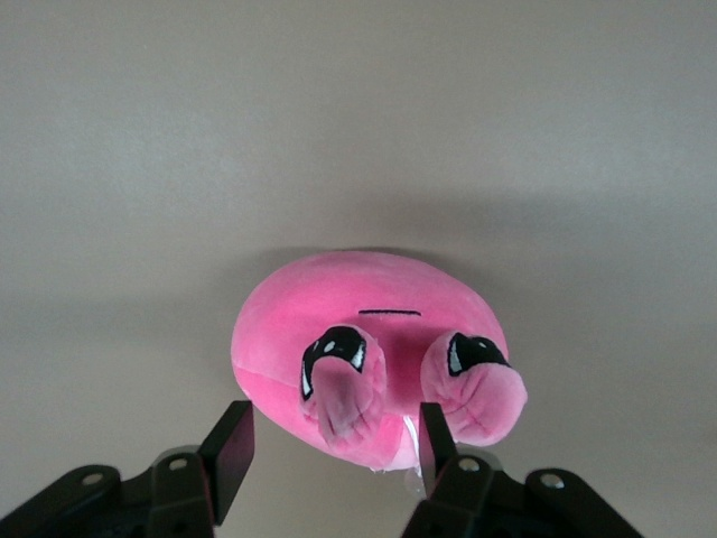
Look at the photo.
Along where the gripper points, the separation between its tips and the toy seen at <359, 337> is 0.05 m.
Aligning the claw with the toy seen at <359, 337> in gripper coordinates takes 0.01 m right and 0.03 m up.
